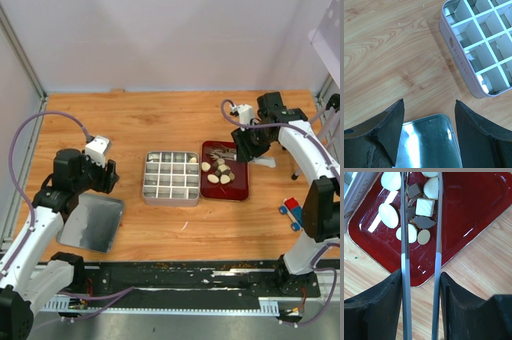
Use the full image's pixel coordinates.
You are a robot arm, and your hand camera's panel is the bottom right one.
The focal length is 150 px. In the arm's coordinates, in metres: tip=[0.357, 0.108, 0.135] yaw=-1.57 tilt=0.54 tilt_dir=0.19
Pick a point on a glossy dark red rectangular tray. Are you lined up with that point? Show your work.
Glossy dark red rectangular tray: at (476, 206)
Where the gripper would land: (432, 242)
Error right in the picture: about 0.068 m
Error up in the picture: about 0.057 m
Picture right, in the arm's axes = (cos(yaw), sin(yaw)) = (cos(-1.57), sin(-1.57)) = (0.001, -1.000)
Picture up, in the arm's axes = (-sin(yaw), cos(yaw)) = (1.000, 0.001)
Move = error right * picture right + error up * picture up = 0.068 * (0.001, -1.000) + 0.057 * (1.000, 0.001) = (0.057, -0.068) m
Goal = tip + move = (0.357, 0.108) + (0.057, -0.068) = (0.414, 0.040) m
Distance to move = sqrt(0.057^2 + (-0.068)^2) = 0.089 m
Lined up (within 0.02 m)? 0.089 >= 0.02, so no
